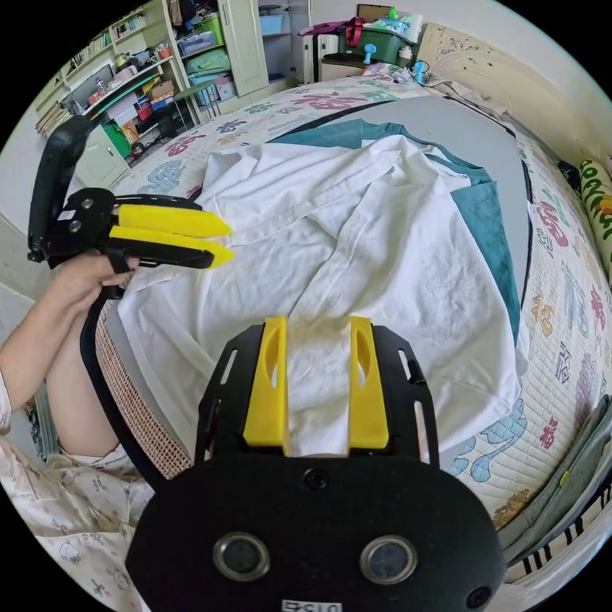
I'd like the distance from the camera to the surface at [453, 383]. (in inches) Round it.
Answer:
6 inches
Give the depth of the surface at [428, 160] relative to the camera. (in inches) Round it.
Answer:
10 inches
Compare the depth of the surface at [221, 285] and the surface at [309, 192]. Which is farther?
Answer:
the surface at [309, 192]
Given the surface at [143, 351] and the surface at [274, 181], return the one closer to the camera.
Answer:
the surface at [143, 351]
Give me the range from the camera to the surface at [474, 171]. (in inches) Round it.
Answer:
10 inches
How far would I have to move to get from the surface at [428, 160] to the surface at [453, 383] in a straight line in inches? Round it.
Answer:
13 inches
